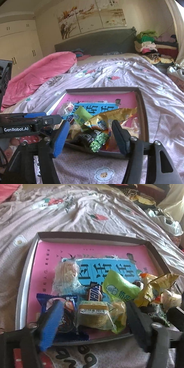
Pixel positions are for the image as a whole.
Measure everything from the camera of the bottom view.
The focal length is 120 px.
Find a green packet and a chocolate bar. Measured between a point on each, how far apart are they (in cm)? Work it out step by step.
Green packet: pixel (119, 290), depth ≈ 18.0 cm
Chocolate bar: pixel (95, 294), depth ≈ 18.1 cm
Gap in the image plane ≈ 3.7 cm
Depth gap = 18.1 − 18.0 = 0.1 cm
Distance = √(gap in the image plane² + depth gap²) = √(3.7² + 0.1²) = 3.7 cm
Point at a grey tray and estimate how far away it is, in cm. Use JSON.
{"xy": [24, 285], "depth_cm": 16.6}
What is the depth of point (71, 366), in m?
0.12
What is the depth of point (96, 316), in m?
0.13
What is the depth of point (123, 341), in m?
0.16
